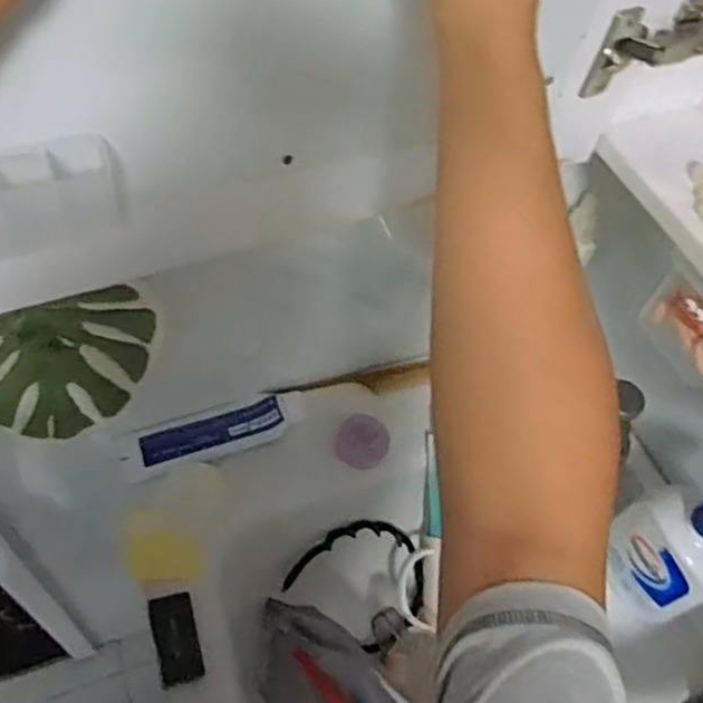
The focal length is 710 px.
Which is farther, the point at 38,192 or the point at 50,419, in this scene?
the point at 50,419

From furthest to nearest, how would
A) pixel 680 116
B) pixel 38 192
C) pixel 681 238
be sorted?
pixel 680 116 → pixel 681 238 → pixel 38 192

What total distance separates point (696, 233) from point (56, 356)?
1.492ft

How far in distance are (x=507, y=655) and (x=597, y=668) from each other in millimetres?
37

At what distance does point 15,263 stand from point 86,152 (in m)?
0.075

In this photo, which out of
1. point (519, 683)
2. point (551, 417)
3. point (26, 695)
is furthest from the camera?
point (26, 695)

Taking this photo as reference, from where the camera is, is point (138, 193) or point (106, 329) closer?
point (138, 193)

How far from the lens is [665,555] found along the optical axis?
62.0cm

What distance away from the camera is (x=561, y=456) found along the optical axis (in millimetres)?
294

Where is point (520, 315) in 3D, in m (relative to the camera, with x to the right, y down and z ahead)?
(0.066, -0.016, 0.289)

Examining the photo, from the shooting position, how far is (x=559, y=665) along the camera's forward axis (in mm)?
272

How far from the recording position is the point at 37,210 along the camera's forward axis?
1.089ft

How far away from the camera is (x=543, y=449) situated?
295mm

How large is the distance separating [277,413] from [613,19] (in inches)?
18.29

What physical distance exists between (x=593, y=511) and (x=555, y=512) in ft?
0.052

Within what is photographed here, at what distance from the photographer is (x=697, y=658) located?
688 millimetres

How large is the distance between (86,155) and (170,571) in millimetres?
424

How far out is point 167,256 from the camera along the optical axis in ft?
1.370

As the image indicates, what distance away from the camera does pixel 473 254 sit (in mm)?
292

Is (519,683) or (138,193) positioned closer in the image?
(519,683)

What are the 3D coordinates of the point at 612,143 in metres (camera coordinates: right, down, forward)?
(0.183, -0.149, 0.509)

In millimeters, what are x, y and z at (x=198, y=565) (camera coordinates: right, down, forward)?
(-139, 189, 645)

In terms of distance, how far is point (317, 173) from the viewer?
0.419 m
